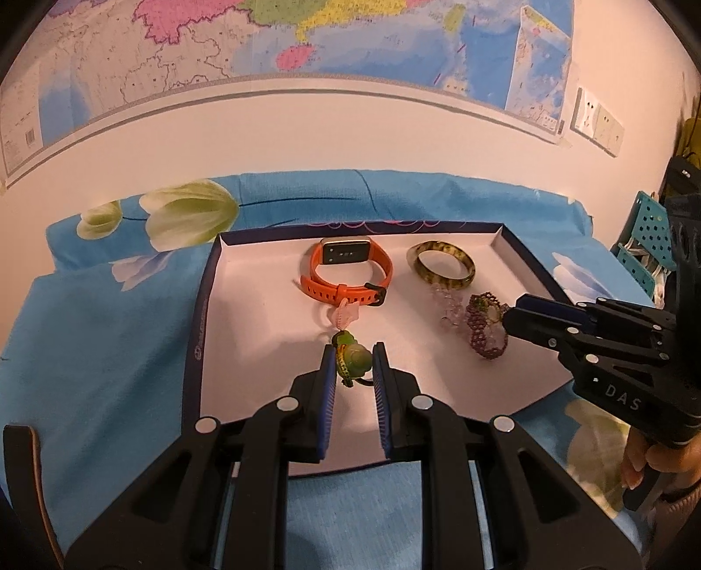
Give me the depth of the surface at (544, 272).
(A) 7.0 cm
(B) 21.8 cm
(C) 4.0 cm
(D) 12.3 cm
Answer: B
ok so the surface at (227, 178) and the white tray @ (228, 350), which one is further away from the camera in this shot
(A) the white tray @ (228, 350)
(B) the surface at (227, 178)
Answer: B
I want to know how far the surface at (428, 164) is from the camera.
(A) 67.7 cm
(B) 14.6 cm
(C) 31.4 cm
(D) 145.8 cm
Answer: C
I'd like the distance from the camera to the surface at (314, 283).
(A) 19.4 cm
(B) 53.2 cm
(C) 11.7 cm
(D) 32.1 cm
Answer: A
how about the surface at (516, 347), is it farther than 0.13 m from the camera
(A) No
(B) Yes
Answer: B
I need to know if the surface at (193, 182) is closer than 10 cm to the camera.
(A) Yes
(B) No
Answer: B
